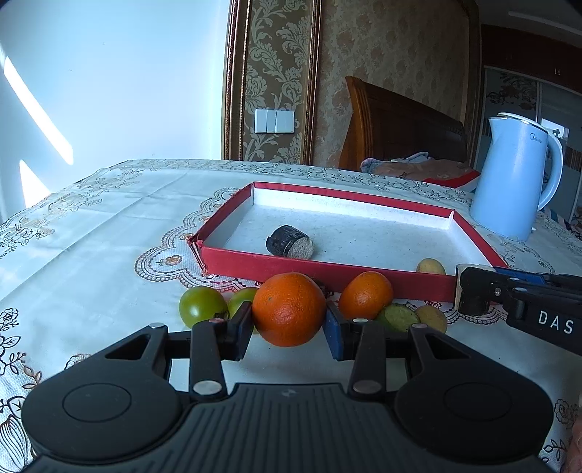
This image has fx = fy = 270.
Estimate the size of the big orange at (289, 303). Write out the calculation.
True size: about 3.9 cm
Opposite edges: (289, 273), (289, 347)
Size in the image = 347 - 273 = 74 px
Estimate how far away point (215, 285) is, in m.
0.232
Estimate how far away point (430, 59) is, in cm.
149.1
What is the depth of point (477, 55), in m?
1.927
